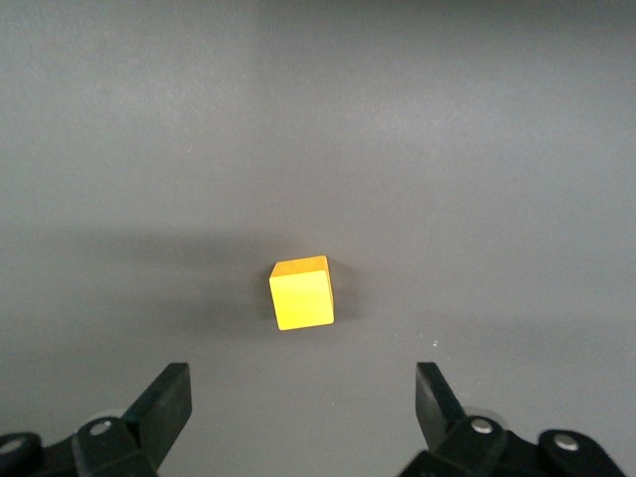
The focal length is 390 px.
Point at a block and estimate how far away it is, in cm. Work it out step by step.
Position in the image: (302, 293)
Edges: (271, 297), (332, 289)
Span in the image = √((332 - 271)² + (297 - 289)²) = 62 px
Physical span ≈ 5.2 cm
Depth = focal length × physical span / span in the image = 390 × 5.2 / 62 = 32.7 cm
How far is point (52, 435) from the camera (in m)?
0.422
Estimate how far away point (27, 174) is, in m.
0.360
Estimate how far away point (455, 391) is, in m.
0.410
